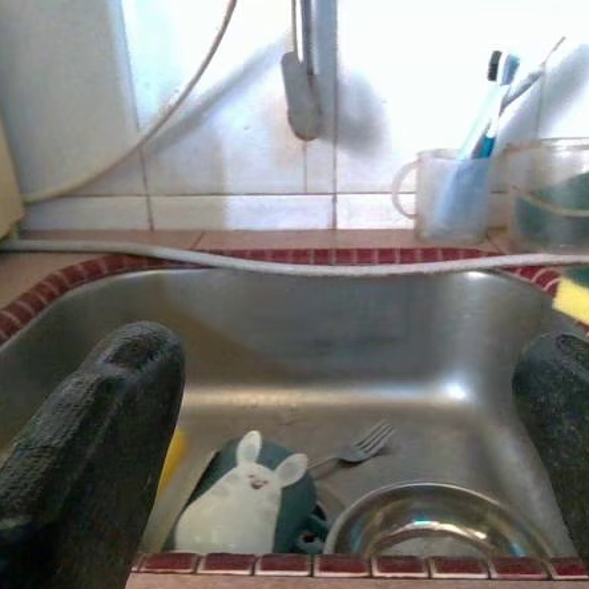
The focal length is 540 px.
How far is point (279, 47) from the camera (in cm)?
48.1
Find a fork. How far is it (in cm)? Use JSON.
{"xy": [374, 439], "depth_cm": 48.4}
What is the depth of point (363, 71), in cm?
48.9
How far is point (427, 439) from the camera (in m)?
0.486
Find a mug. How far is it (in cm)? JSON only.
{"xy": [450, 213], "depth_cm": 47.6}
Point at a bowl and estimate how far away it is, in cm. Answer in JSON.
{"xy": [411, 519], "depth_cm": 37.4}
